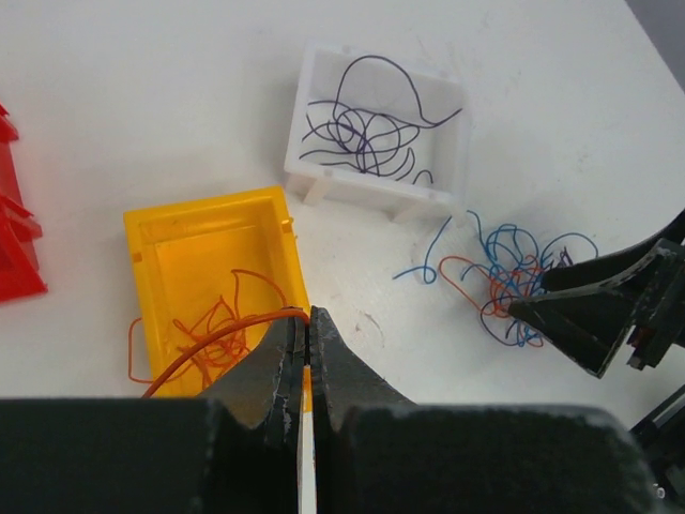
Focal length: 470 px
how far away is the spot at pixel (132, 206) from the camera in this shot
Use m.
Around 0.400 meters
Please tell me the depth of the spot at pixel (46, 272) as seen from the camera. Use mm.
Around 373 millimeters
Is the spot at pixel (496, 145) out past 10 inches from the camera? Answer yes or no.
Yes
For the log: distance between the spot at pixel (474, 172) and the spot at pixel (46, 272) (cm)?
Around 41.6 centimeters
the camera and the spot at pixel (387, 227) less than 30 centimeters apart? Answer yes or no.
No
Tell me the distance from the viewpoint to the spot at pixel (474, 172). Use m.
Around 0.493 meters
